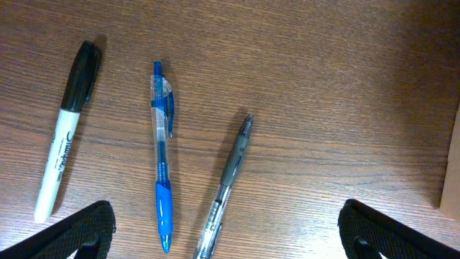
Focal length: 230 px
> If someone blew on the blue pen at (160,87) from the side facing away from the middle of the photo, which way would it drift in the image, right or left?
right
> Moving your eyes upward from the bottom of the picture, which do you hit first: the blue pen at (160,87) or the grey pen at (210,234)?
the grey pen
